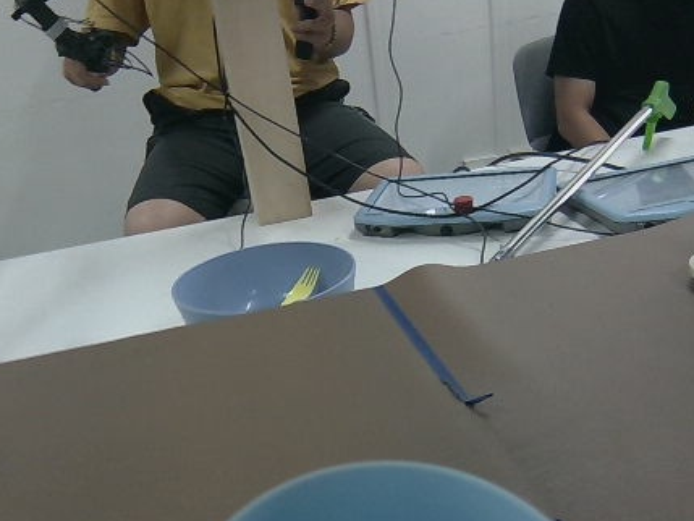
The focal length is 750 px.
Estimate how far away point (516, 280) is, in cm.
68.0
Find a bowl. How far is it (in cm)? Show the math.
Position in the image: (248, 280)
Opposite edges: (171, 295), (353, 260)
Apparent span = √((353 - 171)² + (295 - 260)²) = 185 px
Physical span ≈ 19.6 cm
Depth = focal length · physical span / apparent span = 750 · 19.6 / 185 = 79.5 cm
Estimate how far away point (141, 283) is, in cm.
109.4
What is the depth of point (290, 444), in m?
0.496
